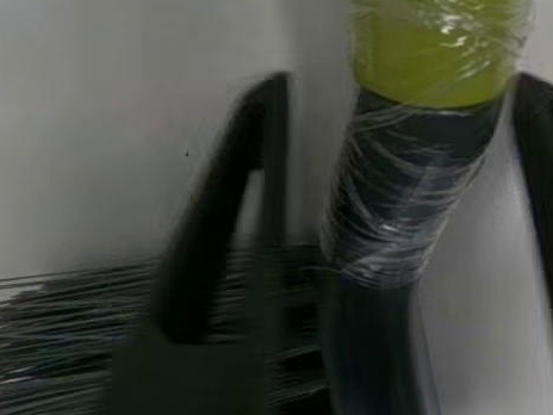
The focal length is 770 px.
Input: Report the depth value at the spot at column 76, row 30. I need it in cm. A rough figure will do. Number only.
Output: 13
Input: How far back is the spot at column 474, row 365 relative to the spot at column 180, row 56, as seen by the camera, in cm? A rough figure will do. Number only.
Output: 4
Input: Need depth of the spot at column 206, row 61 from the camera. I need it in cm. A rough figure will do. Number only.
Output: 13
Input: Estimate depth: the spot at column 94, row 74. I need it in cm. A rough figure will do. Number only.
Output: 13
